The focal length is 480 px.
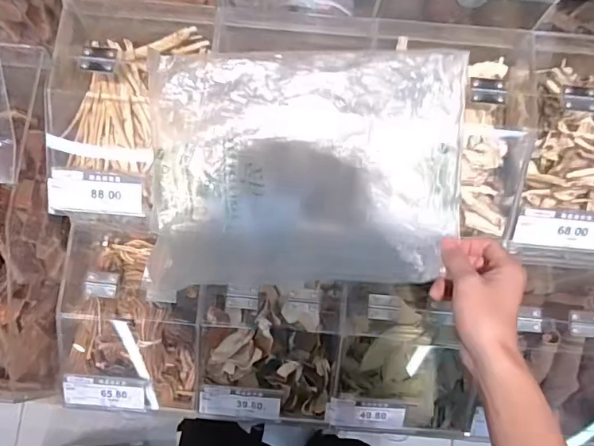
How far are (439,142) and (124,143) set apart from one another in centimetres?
34.1

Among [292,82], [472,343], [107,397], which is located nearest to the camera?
[472,343]

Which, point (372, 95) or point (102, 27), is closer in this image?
point (372, 95)

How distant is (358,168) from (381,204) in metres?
0.044

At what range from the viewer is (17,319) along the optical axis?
2.029ft

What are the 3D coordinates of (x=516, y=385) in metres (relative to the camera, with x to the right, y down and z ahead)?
(0.182, 0.136, 0.405)

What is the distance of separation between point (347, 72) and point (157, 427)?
1189mm

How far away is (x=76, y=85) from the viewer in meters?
0.582

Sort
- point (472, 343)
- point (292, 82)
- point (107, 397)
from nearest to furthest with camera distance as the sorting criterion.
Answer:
1. point (472, 343)
2. point (292, 82)
3. point (107, 397)

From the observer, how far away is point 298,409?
0.597 metres

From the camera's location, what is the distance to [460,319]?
0.447 metres

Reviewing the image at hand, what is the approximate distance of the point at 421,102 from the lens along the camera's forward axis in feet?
1.638

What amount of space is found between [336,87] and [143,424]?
1.177 meters

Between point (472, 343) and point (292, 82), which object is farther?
point (292, 82)

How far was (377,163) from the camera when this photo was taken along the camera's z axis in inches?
19.82

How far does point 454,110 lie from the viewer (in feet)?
1.627

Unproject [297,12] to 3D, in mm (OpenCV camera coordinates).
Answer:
(0, -230, 541)

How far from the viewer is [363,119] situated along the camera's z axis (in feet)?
1.631

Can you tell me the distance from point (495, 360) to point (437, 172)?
0.192 meters

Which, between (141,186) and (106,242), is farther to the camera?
(106,242)

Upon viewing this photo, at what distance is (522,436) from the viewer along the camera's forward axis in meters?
0.393

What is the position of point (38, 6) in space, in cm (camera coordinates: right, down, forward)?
(-28.2, -23.5, 52.3)

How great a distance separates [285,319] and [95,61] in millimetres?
366
